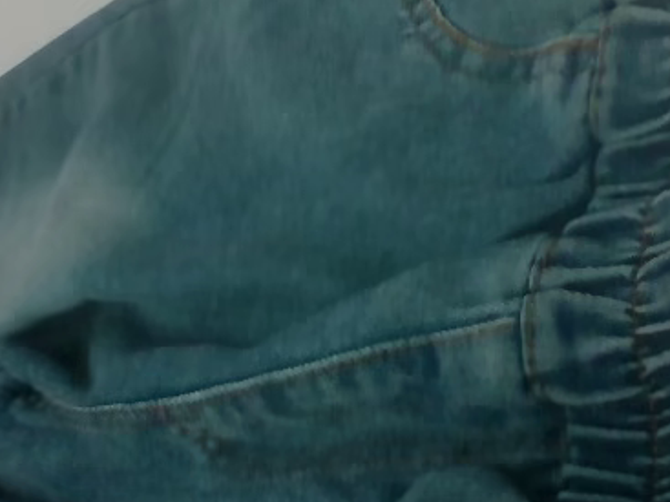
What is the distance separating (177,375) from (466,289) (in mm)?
118

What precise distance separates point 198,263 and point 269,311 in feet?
0.14

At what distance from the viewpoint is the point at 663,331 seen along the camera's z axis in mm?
234

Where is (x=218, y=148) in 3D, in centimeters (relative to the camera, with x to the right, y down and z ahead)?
(-3.9, -3.4, 37.4)

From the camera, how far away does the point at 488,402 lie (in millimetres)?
262

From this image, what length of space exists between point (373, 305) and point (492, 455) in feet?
0.17

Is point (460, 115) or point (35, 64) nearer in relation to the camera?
point (460, 115)

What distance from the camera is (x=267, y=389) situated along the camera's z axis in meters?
0.32

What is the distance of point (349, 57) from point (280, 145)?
0.122ft

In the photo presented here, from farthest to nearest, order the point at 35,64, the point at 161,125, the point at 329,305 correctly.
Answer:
the point at 35,64
the point at 161,125
the point at 329,305

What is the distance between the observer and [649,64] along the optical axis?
0.25m

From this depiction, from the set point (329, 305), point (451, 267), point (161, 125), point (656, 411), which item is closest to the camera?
point (656, 411)

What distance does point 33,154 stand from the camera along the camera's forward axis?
1.728ft

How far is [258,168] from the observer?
0.35 meters

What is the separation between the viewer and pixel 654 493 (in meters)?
0.23

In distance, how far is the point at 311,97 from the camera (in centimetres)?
33.9

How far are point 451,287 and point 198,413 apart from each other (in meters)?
0.10

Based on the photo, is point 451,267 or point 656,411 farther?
point 451,267

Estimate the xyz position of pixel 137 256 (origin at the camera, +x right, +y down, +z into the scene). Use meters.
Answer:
(-0.069, 0.002, 0.388)

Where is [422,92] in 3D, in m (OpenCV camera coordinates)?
(0.024, -0.043, 0.303)

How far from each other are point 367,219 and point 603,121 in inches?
3.03

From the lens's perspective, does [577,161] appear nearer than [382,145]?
Yes

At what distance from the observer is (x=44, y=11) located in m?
0.57
